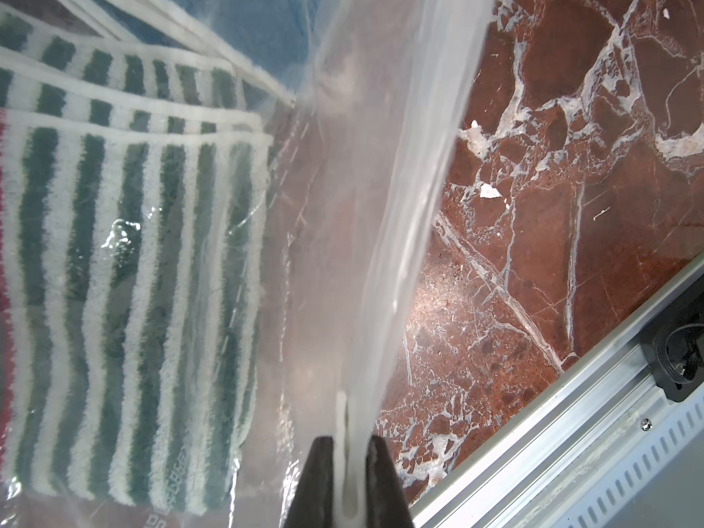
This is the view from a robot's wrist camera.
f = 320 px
From the lens, the surface at column 411, row 476 is about 23 cm away.
A string stretched from the surface at column 680, row 204 to the surface at column 478, row 257 would measure 19 cm.
From the lens, the surface at column 496, row 248 is about 23 cm away.
